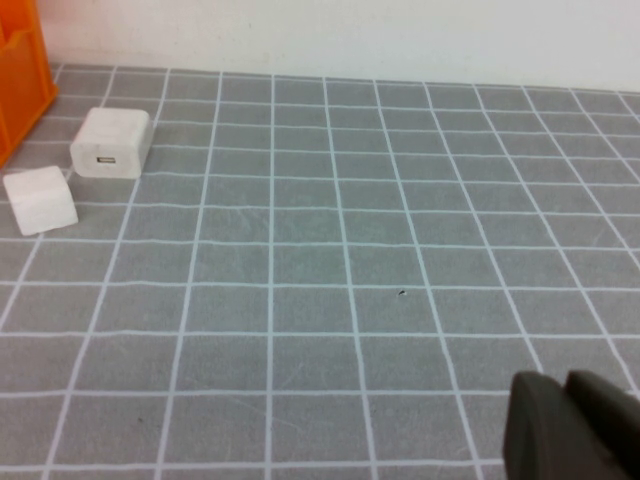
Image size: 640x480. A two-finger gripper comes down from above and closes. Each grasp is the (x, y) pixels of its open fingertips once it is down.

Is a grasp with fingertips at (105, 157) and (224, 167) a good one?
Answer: No

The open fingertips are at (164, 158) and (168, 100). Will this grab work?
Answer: No

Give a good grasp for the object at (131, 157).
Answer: [[61, 154], [171, 146]]

